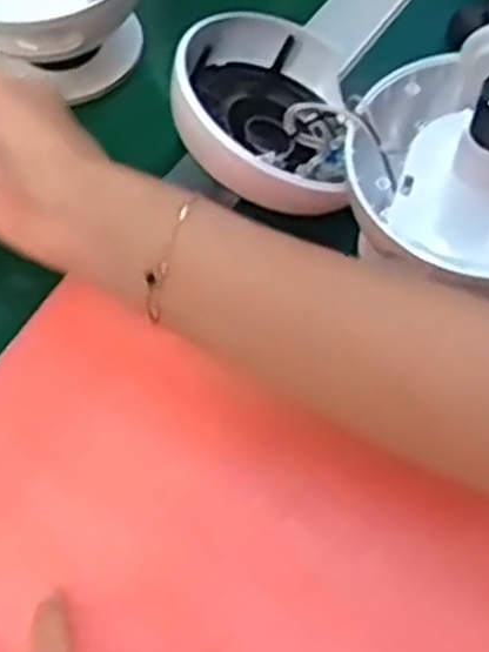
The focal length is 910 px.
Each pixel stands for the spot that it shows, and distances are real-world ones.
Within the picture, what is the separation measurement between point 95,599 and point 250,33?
294 mm

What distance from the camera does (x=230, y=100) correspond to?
461 mm

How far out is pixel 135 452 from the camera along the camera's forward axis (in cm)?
38.1

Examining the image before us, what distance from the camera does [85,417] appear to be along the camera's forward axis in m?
0.39

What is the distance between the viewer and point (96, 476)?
0.38 meters

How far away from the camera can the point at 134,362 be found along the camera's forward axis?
1.294 feet

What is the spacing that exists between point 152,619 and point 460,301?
167 millimetres

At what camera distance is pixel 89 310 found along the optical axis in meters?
0.41

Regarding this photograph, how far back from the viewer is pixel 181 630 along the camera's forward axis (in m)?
0.35

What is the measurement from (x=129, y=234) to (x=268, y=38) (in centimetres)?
18.5

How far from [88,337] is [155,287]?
63mm

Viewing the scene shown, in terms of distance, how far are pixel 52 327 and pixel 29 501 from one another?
3.08 inches

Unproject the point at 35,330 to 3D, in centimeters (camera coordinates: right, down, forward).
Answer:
(-9.3, 0.2, 40.5)

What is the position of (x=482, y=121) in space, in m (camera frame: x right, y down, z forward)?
(0.094, -0.081, 0.361)

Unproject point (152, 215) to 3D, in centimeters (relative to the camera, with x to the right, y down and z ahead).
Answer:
(-3.6, -4.3, 35.0)

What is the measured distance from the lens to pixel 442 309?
0.33 meters

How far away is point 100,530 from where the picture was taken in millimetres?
367
